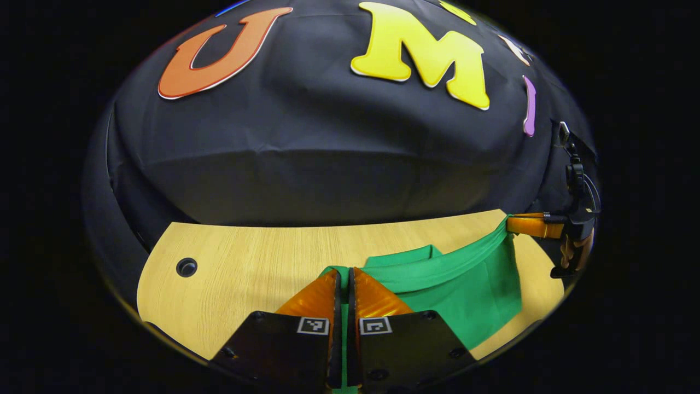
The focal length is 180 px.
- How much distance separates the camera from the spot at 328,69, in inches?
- About 8.2 inches.
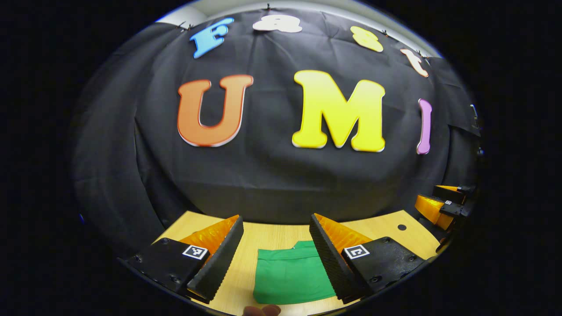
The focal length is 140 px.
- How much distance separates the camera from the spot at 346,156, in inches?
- About 16.7 inches.
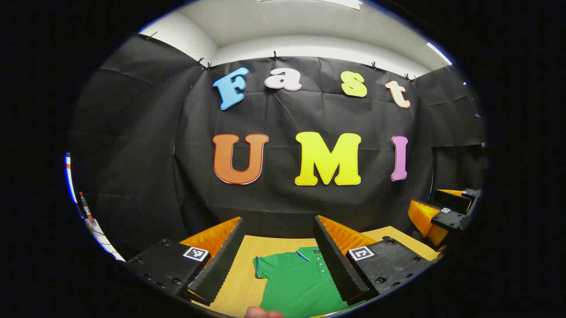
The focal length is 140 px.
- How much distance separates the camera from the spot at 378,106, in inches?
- About 25.2 inches.
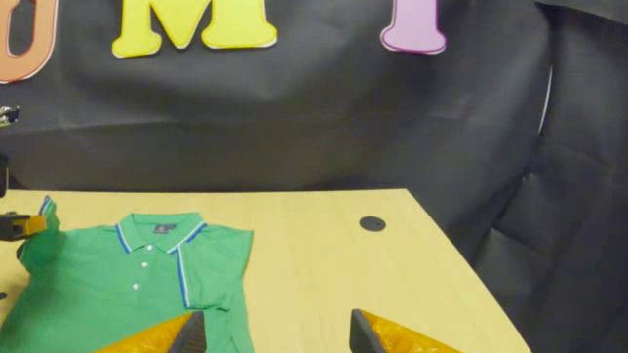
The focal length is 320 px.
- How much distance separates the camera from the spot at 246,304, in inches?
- About 15.3 inches.
